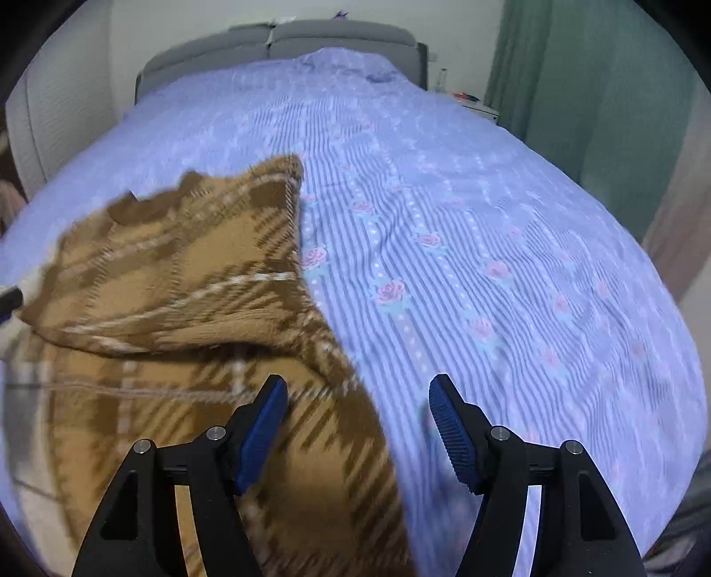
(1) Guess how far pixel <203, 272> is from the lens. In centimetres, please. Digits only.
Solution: 15.7
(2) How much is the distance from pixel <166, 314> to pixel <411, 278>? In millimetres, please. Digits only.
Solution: 167
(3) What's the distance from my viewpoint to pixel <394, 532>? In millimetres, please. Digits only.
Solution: 98
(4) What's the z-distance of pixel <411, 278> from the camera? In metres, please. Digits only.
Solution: 0.193
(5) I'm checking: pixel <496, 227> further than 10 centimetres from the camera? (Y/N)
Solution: Y
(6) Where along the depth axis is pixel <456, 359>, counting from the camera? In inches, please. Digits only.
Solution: 6.3
